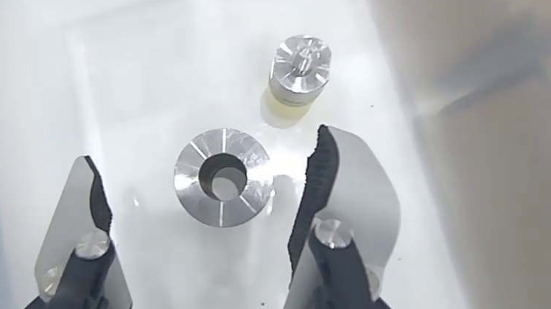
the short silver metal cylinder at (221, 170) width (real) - 0.04 metres
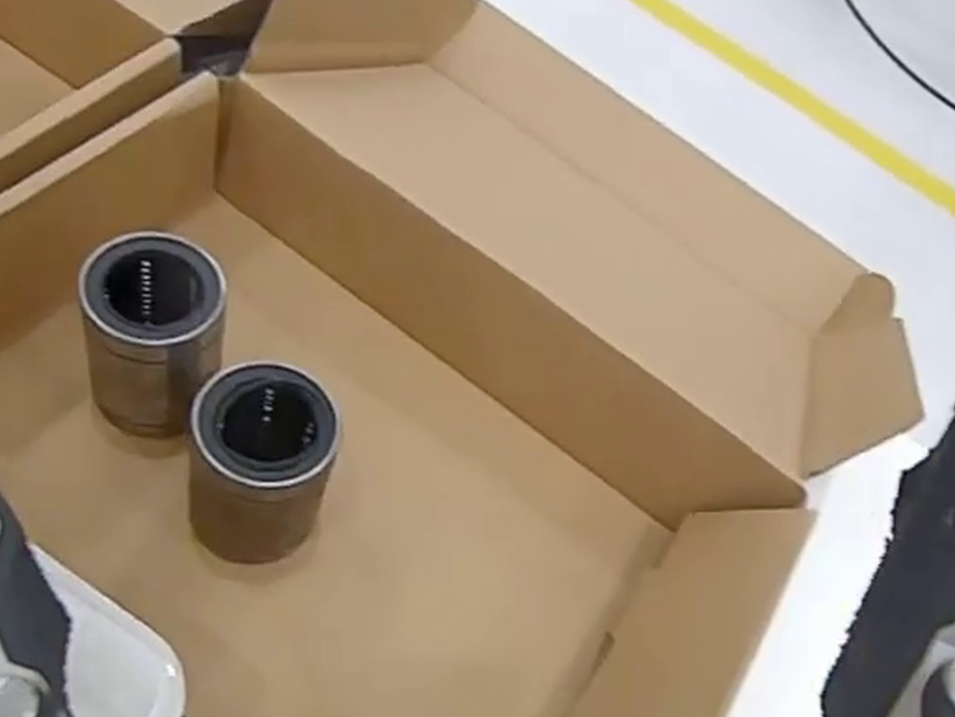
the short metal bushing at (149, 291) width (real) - 0.05 metres
